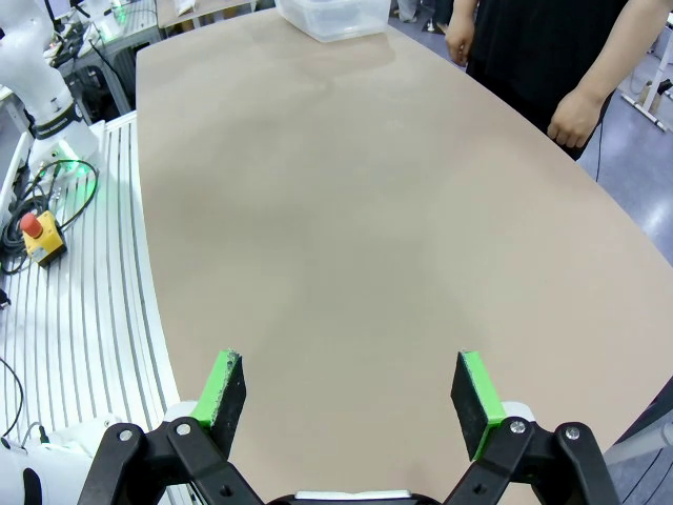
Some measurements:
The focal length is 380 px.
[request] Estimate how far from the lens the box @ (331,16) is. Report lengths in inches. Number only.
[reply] 26.1
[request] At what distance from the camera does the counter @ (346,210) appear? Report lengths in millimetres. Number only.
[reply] 441
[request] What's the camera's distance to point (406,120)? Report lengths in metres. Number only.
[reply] 0.542
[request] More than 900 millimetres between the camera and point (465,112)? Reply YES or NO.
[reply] NO.
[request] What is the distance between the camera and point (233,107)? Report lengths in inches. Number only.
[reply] 23.2
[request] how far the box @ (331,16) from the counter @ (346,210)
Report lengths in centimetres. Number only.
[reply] 49.2
